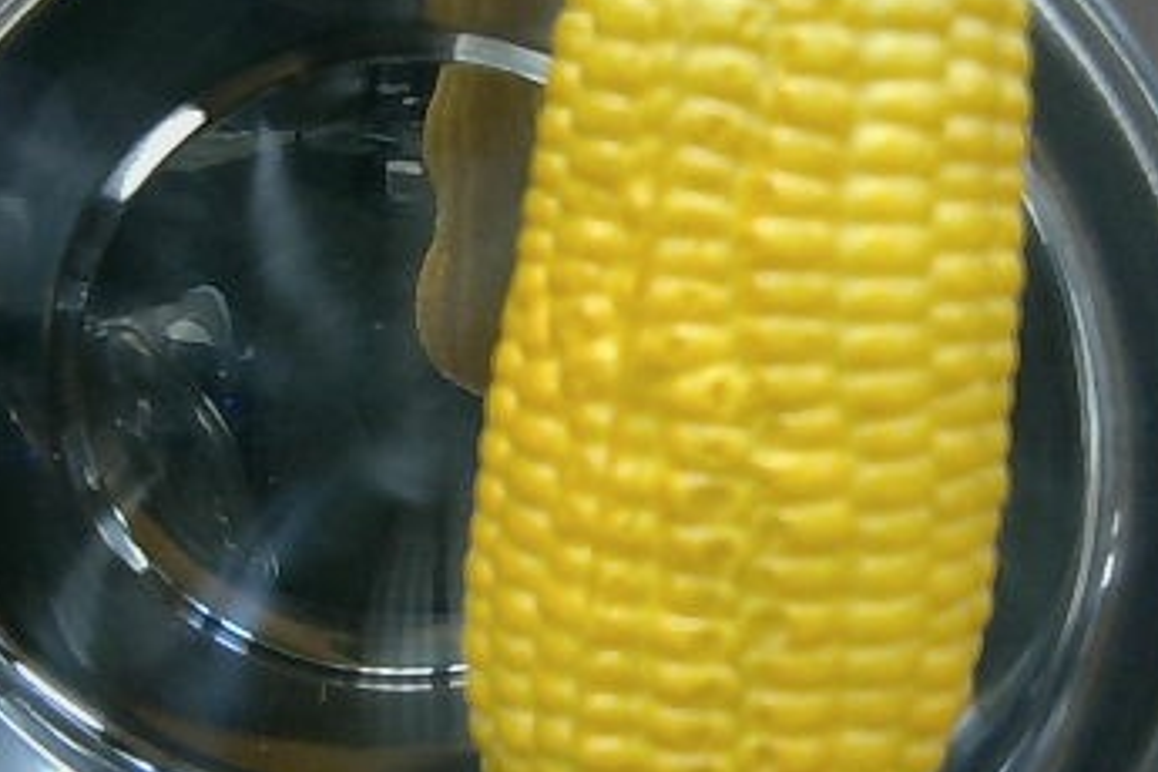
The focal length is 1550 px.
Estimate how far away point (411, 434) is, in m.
0.316
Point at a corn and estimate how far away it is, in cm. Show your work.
Location: (746, 438)
Opposite edges: (508, 300), (1012, 358)
Span in pixels = sqrt((1012 - 508)^2 + (358 - 300)^2) = 507 px
True span ≈ 4.4 cm
Distance = focal length * true span / span in pixels = 1550 * 4.4 / 507 = 13.5 cm
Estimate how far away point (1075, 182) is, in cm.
21.4
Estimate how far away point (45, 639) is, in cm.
29.4
